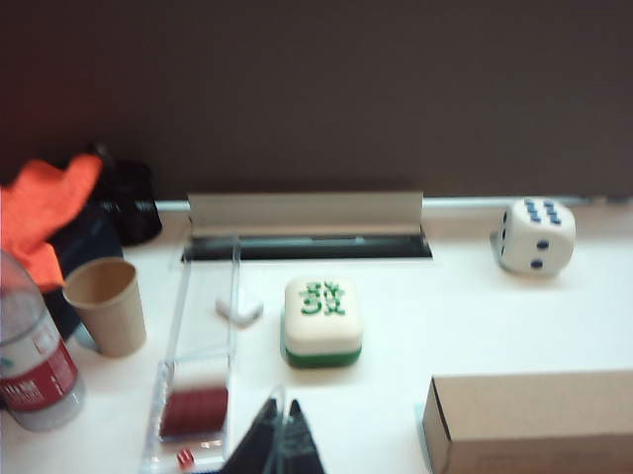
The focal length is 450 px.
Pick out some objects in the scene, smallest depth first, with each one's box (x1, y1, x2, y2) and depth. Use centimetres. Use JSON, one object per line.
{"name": "brown cardboard box", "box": [423, 371, 633, 474], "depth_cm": 38.2}
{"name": "small red dice", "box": [176, 448, 195, 470], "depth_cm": 41.0}
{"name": "clear plastic bottle", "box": [0, 251, 85, 431], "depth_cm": 41.1}
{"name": "brown paper cup", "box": [62, 257, 146, 357], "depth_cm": 50.9}
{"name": "clear plastic tray", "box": [140, 237, 239, 474], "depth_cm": 54.5}
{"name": "small white plastic object", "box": [216, 287, 263, 325], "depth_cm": 55.4}
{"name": "orange cloth", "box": [0, 154, 103, 292], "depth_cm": 59.4}
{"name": "large white dice", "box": [495, 198, 576, 276], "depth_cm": 59.6}
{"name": "black bag", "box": [87, 144, 162, 246], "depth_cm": 62.9}

